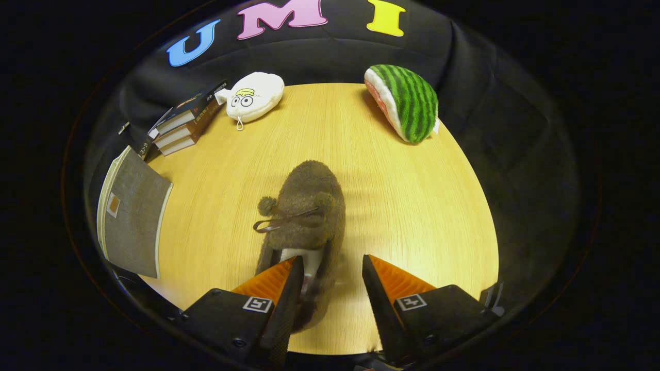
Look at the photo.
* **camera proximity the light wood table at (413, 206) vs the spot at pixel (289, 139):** the light wood table at (413, 206)
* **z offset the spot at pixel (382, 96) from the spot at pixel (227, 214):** 4.4 cm
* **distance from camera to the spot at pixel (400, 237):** 22.0 cm
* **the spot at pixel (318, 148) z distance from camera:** 31.1 cm
